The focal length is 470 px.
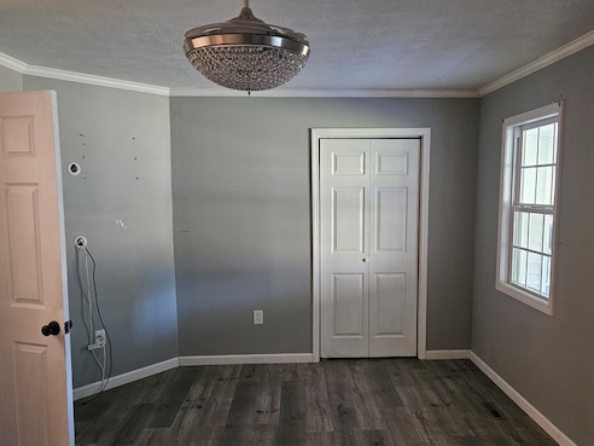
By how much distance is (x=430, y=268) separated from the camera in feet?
13.4

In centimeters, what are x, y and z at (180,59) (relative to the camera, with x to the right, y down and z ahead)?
(-73, -103, 306)

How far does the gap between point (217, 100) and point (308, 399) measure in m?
2.50

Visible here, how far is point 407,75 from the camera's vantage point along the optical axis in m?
3.43

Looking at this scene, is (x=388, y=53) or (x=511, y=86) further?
(x=511, y=86)

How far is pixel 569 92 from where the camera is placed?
268cm

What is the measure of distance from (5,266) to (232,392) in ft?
6.24

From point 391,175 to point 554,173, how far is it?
4.76ft

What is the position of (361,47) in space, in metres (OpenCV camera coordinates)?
(0.38, -1.01, 2.75)

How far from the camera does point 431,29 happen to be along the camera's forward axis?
2.42 m

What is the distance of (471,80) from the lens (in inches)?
142

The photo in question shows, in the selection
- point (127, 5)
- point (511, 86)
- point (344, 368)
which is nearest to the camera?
point (127, 5)

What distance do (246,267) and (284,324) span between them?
23.8 inches

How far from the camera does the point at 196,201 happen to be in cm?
404

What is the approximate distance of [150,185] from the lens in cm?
387

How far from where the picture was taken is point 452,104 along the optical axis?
4.01 m

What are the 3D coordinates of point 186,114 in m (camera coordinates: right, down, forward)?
(-0.91, -0.90, 3.99)

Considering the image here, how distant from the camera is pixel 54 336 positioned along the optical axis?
2.19 meters

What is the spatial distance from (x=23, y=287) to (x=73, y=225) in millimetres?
1259

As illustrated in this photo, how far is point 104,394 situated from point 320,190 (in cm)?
234

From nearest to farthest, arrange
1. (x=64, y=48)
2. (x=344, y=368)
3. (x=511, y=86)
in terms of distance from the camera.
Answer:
1. (x=64, y=48)
2. (x=511, y=86)
3. (x=344, y=368)

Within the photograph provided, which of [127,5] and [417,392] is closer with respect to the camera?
[127,5]

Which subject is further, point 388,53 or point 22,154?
point 388,53
